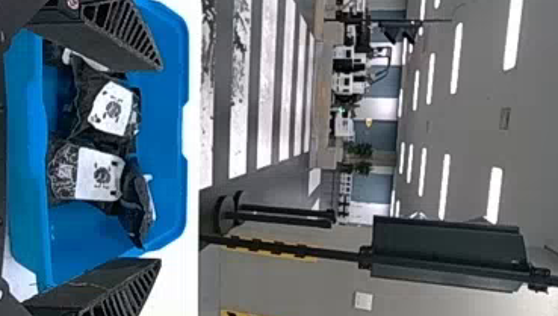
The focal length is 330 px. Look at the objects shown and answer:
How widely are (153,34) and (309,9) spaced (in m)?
6.033

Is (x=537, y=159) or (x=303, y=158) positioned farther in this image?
(x=303, y=158)

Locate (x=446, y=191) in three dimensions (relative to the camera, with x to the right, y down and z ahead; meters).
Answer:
(3.062, 0.610, 5.903)

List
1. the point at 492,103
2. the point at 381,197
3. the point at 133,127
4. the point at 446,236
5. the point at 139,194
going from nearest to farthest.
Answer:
the point at 139,194, the point at 133,127, the point at 446,236, the point at 492,103, the point at 381,197

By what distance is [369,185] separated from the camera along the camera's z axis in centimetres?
1076.6

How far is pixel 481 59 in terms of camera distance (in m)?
4.794

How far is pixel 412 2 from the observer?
27.402 feet

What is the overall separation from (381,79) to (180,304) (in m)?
10.557

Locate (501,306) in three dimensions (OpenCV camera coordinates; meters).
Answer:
(1.534, 1.025, 2.199)

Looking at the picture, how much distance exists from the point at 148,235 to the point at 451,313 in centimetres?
252.7

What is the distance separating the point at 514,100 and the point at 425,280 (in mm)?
3029

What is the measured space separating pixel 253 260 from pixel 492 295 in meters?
1.745

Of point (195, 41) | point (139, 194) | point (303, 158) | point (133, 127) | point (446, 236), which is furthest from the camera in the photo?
point (303, 158)

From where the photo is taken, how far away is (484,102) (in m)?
4.564

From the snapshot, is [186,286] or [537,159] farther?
[537,159]

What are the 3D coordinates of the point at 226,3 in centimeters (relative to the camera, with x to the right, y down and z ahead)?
(-40.7, -118.9, 253.8)

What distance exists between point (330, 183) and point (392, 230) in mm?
9427

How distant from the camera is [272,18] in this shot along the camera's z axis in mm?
3769

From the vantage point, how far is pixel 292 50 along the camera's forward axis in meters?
4.818

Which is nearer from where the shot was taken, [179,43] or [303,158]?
[179,43]

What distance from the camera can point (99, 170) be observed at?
373mm

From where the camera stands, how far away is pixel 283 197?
15.922ft

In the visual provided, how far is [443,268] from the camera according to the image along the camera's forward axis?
1.570 metres
